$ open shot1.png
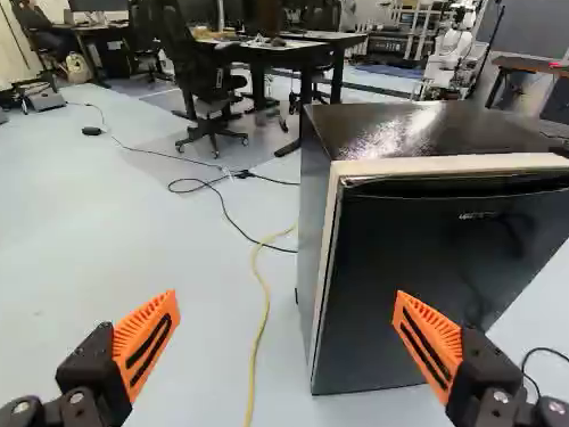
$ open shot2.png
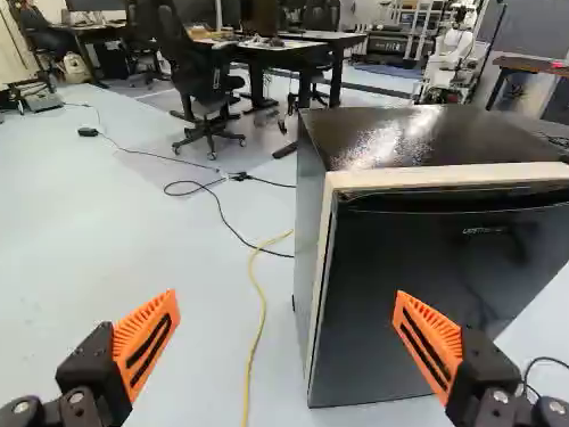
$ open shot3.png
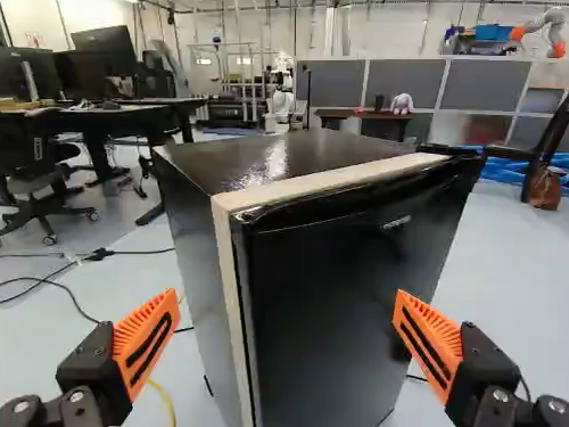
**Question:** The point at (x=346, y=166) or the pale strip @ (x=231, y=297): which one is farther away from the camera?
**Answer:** The point at (x=346, y=166).

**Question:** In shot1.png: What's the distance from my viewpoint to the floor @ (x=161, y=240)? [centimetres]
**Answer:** 148cm.

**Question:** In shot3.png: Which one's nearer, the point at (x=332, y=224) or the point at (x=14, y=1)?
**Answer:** The point at (x=332, y=224).

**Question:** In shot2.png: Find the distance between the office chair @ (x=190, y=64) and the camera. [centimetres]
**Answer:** 189cm.

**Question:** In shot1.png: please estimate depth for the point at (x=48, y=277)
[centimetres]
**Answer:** 128cm.

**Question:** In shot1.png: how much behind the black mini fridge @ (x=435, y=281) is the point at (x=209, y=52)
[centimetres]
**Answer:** 133cm.

